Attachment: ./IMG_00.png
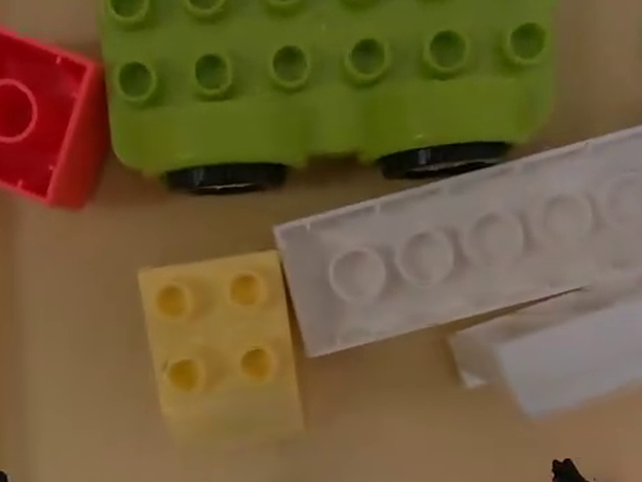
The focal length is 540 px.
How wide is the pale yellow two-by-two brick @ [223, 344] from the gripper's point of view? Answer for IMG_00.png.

The pale yellow two-by-two brick @ [223, 344]: about 32 mm.

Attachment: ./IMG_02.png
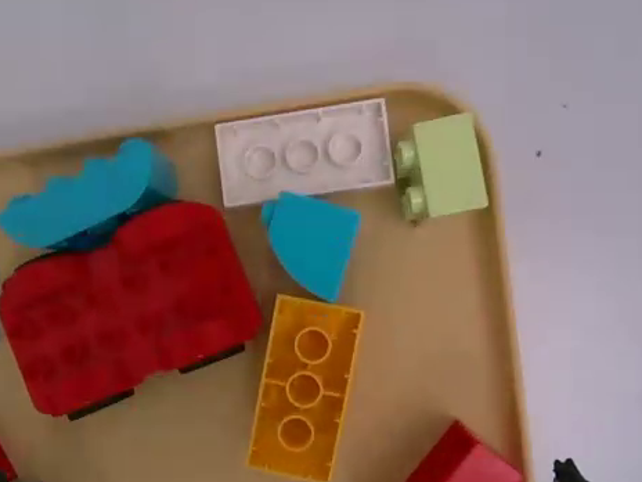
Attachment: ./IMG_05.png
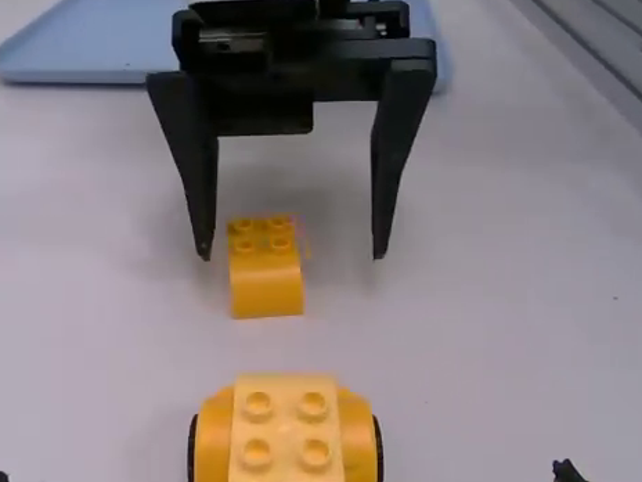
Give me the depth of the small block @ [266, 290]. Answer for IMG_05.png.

Looks like 239 mm.

